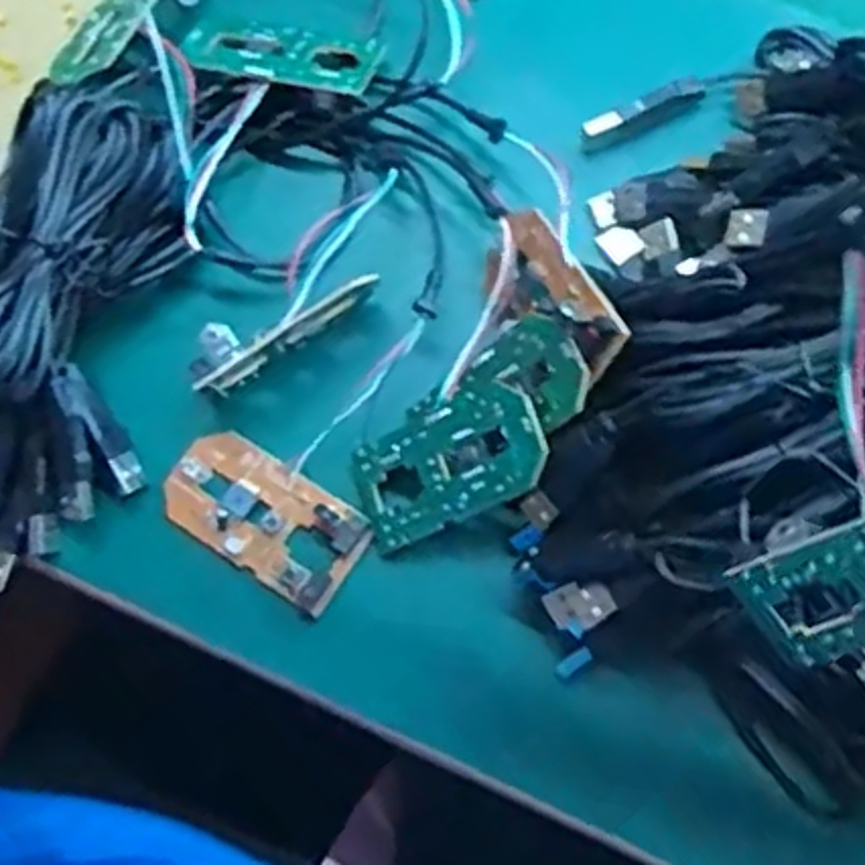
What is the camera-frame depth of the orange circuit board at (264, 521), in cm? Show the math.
Edge pixels: (180, 457), (348, 576)
True size parallel to the image plane ≈ 6.9 cm
Size in the image = √((348 - 180)² + (576 - 457)²) = 206 px
Focal length ≈ 1160 px
Distance = focal length · true size / size in the image = 1160 · 6.9 / 206 = 38.9 cm
